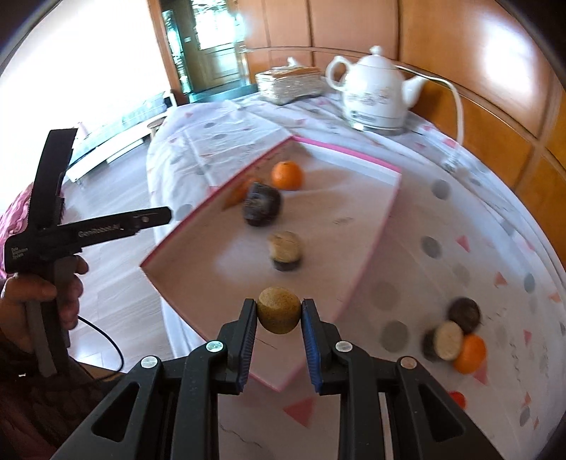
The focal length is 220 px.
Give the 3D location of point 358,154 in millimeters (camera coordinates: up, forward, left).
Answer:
(137, 285, -119)

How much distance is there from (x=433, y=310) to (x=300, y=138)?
309 mm

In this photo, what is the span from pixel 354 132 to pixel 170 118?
0.516 m

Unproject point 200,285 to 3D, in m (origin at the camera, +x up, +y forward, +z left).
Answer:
(-0.039, 0.212, 0.080)

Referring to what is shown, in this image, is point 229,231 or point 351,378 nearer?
point 351,378

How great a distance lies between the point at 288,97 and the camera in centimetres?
51.6

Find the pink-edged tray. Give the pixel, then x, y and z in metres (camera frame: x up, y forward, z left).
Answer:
(364, 244), at (0.003, 0.221, -0.093)

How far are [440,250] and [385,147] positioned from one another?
0.708 ft

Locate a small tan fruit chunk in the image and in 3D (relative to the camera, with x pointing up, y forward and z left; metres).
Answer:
(277, 311), at (-0.031, 0.101, 0.000)

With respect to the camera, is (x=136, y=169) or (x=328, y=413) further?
(x=136, y=169)

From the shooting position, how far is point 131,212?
14.2cm

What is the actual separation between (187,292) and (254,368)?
0.339 feet

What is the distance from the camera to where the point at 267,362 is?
0.534ft

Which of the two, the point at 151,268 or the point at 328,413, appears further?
the point at 151,268

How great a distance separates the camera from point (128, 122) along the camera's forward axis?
153.3 cm

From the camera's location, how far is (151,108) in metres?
1.552

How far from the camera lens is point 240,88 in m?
0.721

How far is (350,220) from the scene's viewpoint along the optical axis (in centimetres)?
24.3

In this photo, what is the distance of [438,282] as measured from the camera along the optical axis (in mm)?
188
